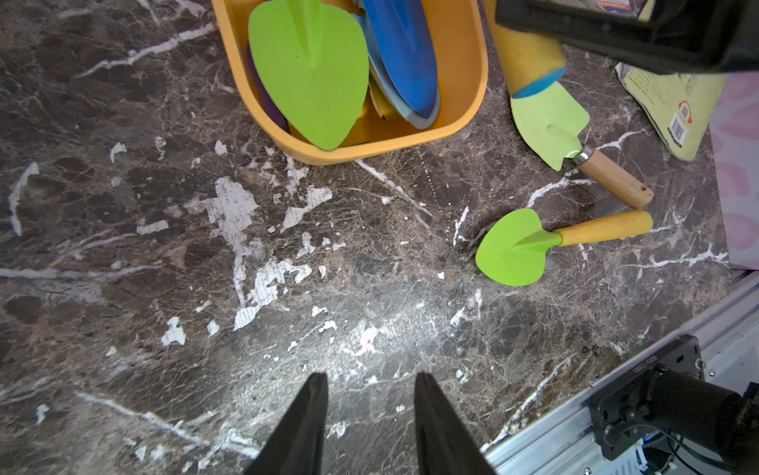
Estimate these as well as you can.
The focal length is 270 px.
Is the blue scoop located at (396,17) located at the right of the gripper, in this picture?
yes

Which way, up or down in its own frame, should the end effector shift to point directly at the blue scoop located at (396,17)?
In the tool frame, pointing straight at the blue scoop located at (396,17) requires the gripper to move up.

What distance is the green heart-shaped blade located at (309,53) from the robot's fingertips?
Around 17.6 centimeters, I'd say.

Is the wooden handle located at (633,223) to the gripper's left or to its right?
Going by the photo, right.

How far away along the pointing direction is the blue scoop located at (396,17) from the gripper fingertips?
It's 17.7 centimeters.

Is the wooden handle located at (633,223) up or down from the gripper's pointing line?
For pointing at the wooden handle located at (633,223), the required vertical shift in the gripper's frame is down.

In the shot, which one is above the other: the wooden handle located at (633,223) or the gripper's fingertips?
The wooden handle located at (633,223) appears above the gripper's fingertips in the shot.

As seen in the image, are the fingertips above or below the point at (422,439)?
In the image, the fingertips are above the point at (422,439).

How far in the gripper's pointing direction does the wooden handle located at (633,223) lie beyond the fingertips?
Still 19.4 centimeters.

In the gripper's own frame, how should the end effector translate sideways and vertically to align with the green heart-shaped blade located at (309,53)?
Shift 3.9 centimeters to the left and 10.8 centimeters up.

